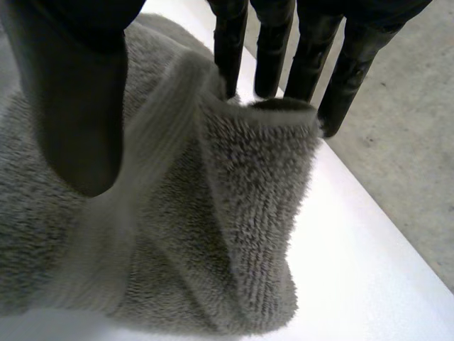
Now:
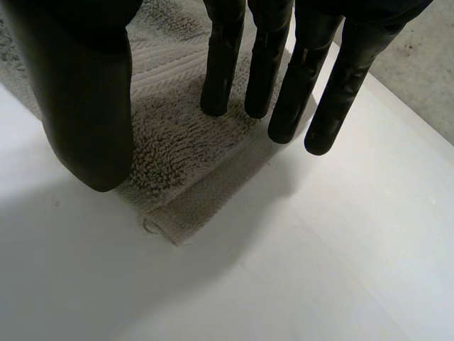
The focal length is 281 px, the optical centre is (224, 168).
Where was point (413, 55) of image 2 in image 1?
[372, 147]
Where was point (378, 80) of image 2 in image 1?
[342, 162]
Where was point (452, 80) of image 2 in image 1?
[402, 175]
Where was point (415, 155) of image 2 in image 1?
[366, 243]
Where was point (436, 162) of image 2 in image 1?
[384, 249]
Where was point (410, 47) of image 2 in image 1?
[371, 140]
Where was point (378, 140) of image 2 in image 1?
[335, 227]
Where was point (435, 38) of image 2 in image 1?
[391, 137]
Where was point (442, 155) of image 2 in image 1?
[389, 242]
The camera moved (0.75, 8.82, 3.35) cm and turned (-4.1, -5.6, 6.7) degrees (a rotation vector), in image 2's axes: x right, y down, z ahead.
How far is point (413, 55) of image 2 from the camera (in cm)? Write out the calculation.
Match in image 1: (372, 147)
Lens distortion: small
With the camera's turn undone = (372, 147) rotated by (4.1, 5.6, -6.7) degrees = (406, 105)
Shift in y = 105 - 55 = 50 px
Pixels from centre = 105 - 168 = -63 px
Depth = (focal length · move down - pixels from centre · move ahead) / shift = (281 · 8.82 - (-63) · 3.35) / 50 = (2478.42 - (-211.05)) / 50 = 2689.47 / 50 = 53.8 cm
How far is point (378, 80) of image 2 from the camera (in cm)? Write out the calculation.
Match in image 1: (342, 162)
Lens distortion: small
With the camera's turn undone = (342, 162) rotated by (4.1, 5.6, -6.7) degrees = (374, 125)
Shift in y = 125 - 80 = 45 px
Pixels from centre = 125 - 168 = -43 px
Depth = (focal length · move down - pixels from centre · move ahead) / shift = (281 · 8.82 - (-43) · 3.35) / 45 = (2478.42 - (-144.05)) / 45 = 2622.47 / 45 = 58.3 cm
